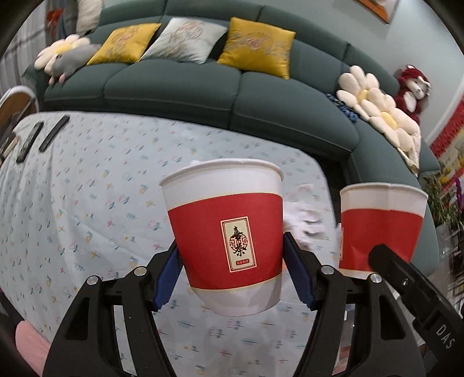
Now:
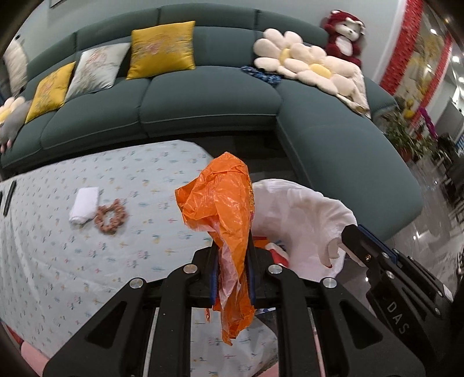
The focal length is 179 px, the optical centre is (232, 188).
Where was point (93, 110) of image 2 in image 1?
[181, 79]
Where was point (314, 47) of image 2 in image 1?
[387, 97]
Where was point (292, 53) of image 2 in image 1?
[369, 95]
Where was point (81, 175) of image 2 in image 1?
[188, 144]
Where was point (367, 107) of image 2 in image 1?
[418, 167]
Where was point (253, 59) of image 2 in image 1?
[336, 89]
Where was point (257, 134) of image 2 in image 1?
[320, 161]
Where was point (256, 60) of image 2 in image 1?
[338, 91]
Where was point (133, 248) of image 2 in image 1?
hidden
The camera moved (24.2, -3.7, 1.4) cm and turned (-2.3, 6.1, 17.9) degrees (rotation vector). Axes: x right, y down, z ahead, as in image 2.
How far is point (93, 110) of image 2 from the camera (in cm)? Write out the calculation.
Same point in image 1: (181, 79)
Lens distortion: too large to triangulate
Depth ≈ 62.6 cm
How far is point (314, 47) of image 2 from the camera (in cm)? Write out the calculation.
Same point in image 1: (387, 97)
Lens distortion: too large to triangulate
Depth ≈ 93.8 cm
